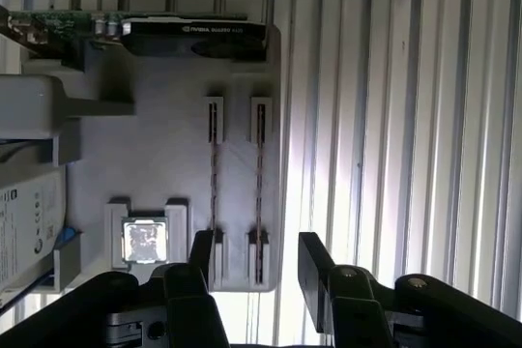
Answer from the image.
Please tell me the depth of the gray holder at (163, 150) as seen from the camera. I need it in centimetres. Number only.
30.4

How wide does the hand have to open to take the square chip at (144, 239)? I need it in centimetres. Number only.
3.4

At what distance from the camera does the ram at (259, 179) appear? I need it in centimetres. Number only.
30.2

